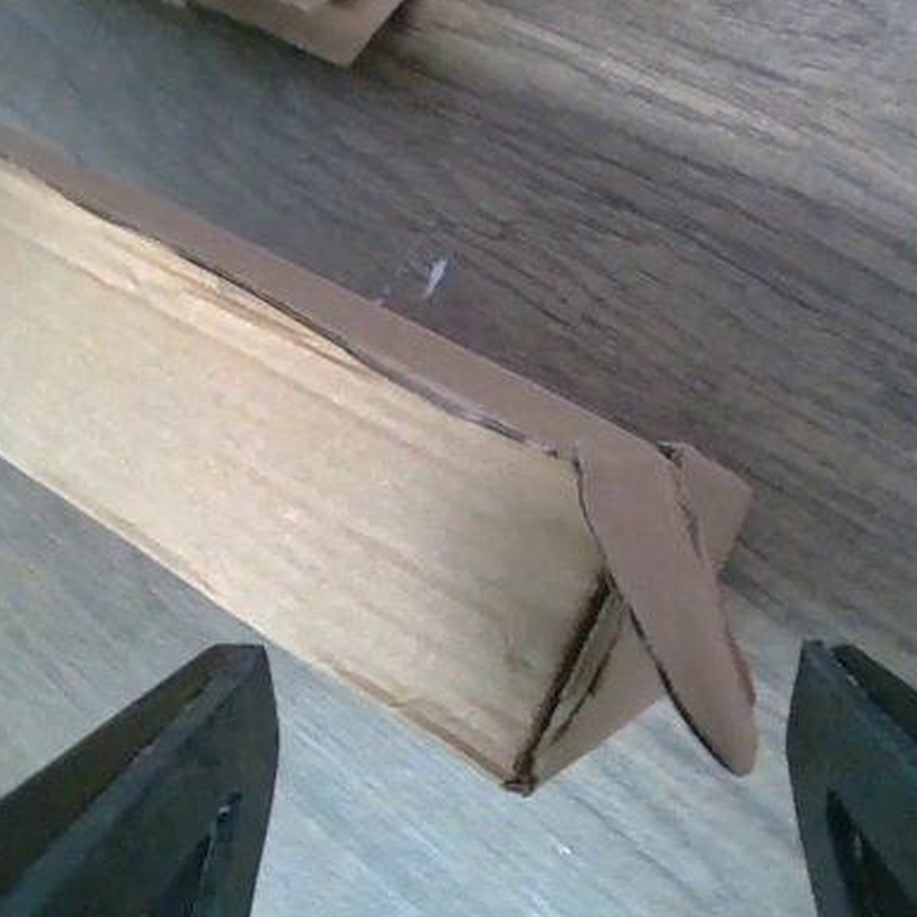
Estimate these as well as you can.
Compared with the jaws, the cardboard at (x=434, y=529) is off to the left.
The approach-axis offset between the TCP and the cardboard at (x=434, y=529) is 0.039m.
